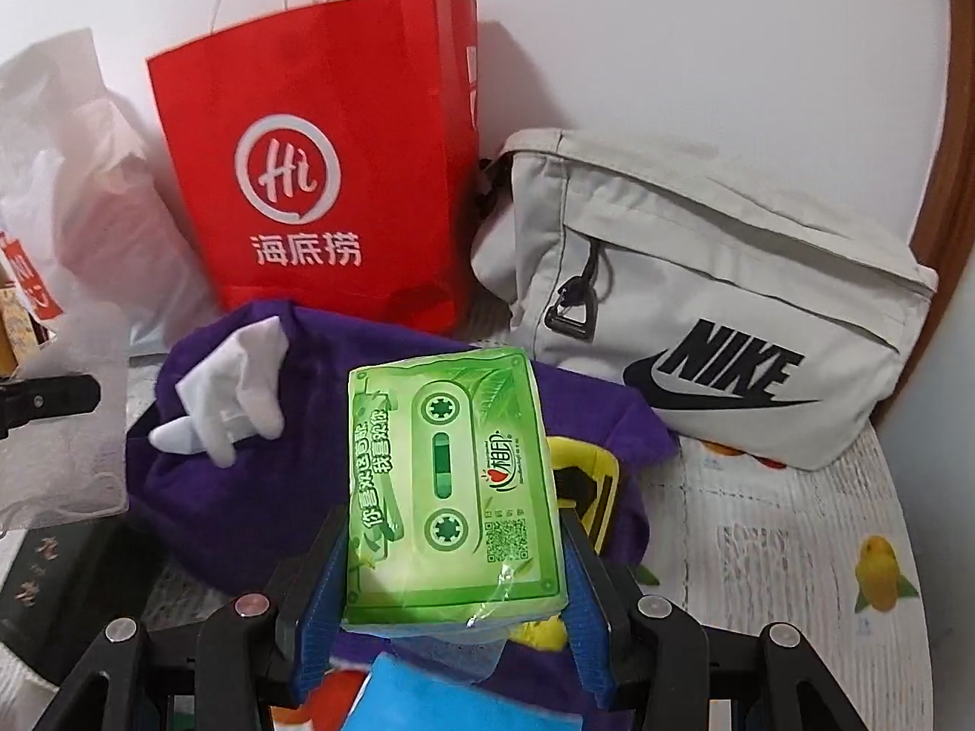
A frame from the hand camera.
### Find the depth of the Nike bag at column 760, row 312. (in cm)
23.0

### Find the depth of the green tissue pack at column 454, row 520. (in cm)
10.7

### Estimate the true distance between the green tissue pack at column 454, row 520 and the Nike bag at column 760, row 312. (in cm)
23.9

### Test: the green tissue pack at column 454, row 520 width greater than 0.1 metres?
no

